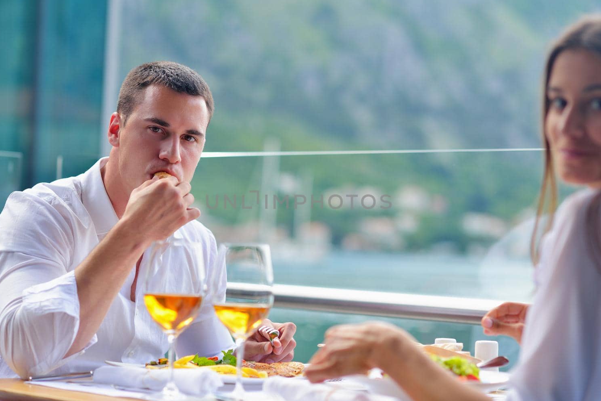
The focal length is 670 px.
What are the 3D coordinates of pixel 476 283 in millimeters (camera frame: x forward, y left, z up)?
(14599, -3846, -1815)

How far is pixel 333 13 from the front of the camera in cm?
1812

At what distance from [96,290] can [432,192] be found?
1416cm

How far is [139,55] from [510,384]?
16.1 meters

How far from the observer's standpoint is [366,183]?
49.4 feet

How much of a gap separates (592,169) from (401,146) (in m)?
17.6

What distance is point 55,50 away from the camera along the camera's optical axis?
11.5 feet

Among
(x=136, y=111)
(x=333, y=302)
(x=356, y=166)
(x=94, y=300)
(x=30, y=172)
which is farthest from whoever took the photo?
(x=356, y=166)

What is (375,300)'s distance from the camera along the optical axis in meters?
2.17

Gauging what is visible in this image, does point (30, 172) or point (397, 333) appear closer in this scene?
point (397, 333)

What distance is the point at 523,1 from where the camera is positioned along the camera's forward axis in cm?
1748

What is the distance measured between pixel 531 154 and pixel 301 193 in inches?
32.4

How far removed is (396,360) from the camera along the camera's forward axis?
2.87ft

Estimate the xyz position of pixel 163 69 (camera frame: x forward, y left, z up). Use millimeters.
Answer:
(1760, 361, 345)

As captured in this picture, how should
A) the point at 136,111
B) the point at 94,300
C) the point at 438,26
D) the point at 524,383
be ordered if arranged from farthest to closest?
the point at 438,26
the point at 136,111
the point at 94,300
the point at 524,383

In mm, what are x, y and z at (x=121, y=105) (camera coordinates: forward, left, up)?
(1836, 494, 262)

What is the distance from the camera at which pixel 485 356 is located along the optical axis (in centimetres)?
134

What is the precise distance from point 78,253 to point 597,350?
1195 millimetres

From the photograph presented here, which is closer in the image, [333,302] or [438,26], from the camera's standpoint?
[333,302]

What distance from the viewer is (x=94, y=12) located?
12.0 ft

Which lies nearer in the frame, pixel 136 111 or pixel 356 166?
pixel 136 111

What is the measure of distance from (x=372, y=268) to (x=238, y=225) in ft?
10.4

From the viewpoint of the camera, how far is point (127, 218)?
1.36 metres
